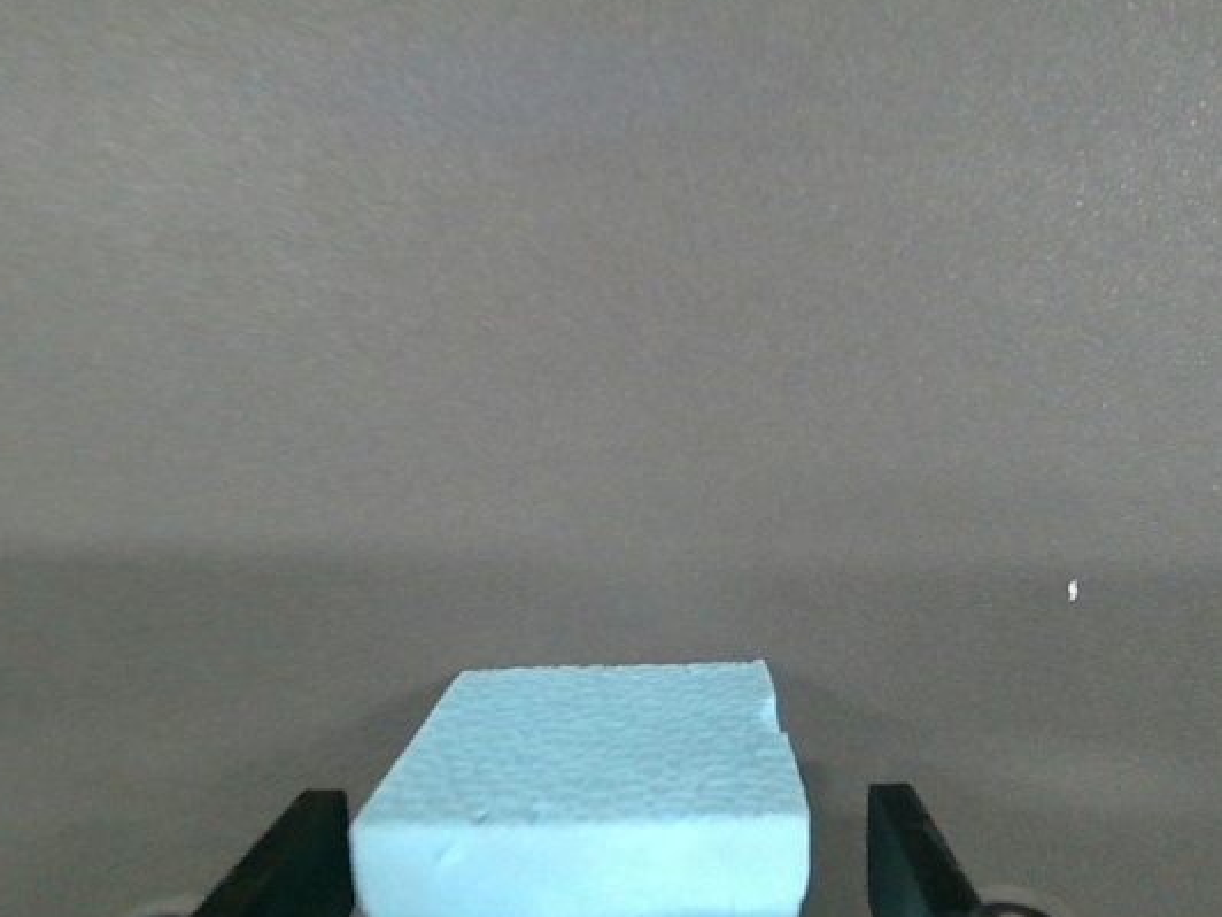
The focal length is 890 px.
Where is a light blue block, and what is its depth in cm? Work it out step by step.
Location: (582, 844)
Endpoints: (352, 856), (807, 856)
Size in the image = 807 − 352 = 455 px
Physical size ≈ 5.7 cm
Distance from the camera = focal length × physical size ÷ size in the image = 890 × 5.7 ÷ 455 = 11.1 cm
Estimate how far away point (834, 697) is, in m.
0.169
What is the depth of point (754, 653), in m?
0.168
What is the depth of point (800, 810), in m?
0.112
